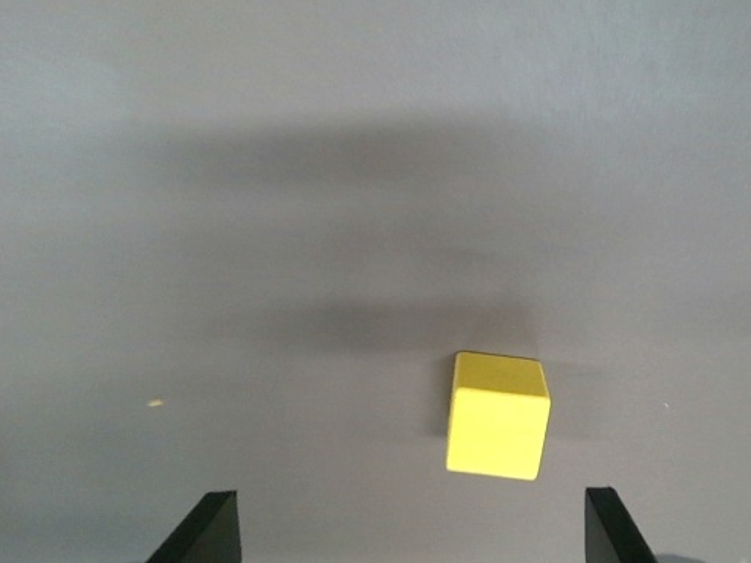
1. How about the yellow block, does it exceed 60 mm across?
nope
